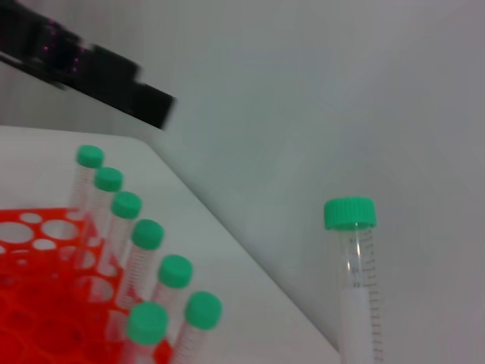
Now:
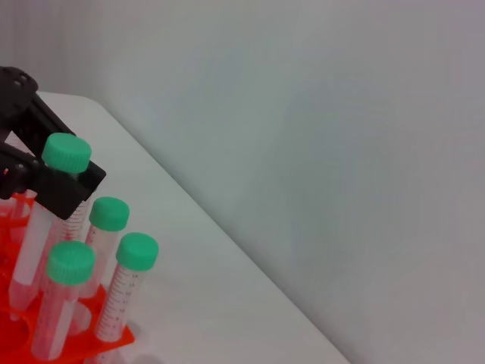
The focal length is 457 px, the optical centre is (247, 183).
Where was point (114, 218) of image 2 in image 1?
[179, 276]
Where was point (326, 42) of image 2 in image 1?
[371, 95]
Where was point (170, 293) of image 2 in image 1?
[220, 337]
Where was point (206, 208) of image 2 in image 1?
[250, 247]
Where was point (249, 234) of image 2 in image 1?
[293, 276]
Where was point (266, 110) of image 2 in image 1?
[310, 156]
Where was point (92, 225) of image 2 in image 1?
[160, 282]
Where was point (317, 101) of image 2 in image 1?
[362, 150]
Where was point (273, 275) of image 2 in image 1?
[317, 318]
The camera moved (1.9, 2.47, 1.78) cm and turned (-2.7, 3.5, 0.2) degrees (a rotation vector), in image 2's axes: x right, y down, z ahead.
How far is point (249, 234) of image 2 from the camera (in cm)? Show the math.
Same point in image 1: (293, 276)
Lens distortion: small
Without the rotation = (293, 276) rotated by (2.7, -3.5, -0.2) degrees = (265, 253)
Parallax in y = 253 − 234 = 19 px
Pixels from centre = 253 − 183 = 70 px
Depth = (focal length × move down − pixels from centre × move ahead) ÷ parallax = (457 × 2.47 − 70 × 1.78) ÷ 19 = (1128.79 − 124.6) ÷ 19 = 1004.19 ÷ 19 = 52.9 cm
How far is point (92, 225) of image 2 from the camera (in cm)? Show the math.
Same point in image 1: (160, 282)
Lens distortion: small
Without the rotation = (160, 282) rotated by (2.7, -3.5, -0.2) degrees = (132, 261)
Parallax in x = 132 − 92 = 40 px
Pixels from centre = 132 − 247 = -115 px
Depth = (focal length × move right − pixels from centre × move ahead) ÷ parallax = (457 × 1.9 − (-115) × 1.78) ÷ 40 = (868.3 − (-204.7)) ÷ 40 = 1073 ÷ 40 = 26.8 cm
